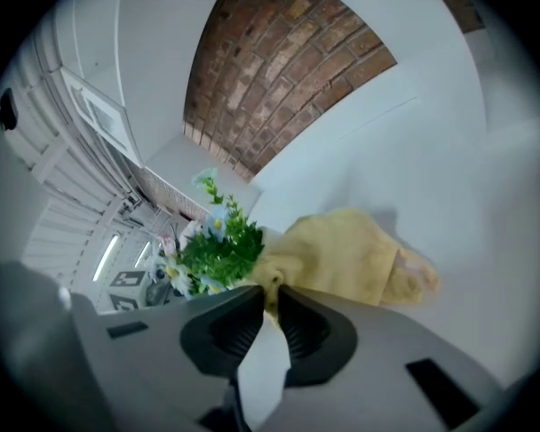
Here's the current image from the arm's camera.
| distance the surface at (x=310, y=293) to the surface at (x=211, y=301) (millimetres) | 66 |
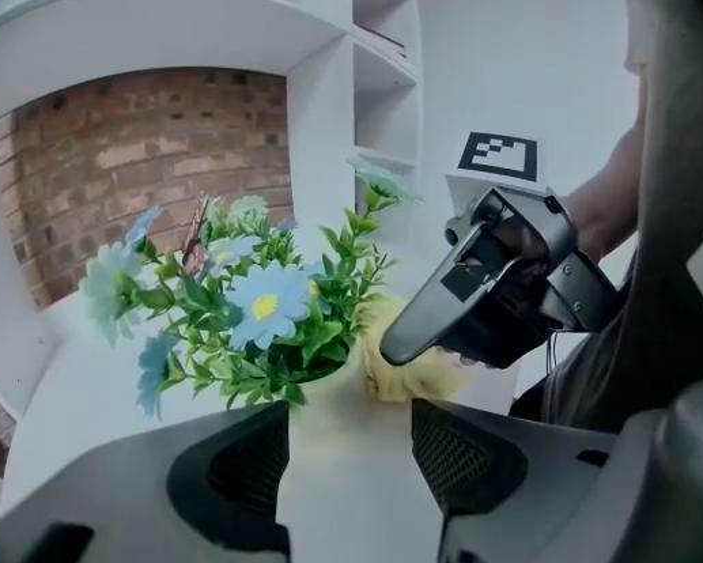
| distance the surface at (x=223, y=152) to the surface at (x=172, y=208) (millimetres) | 196 |
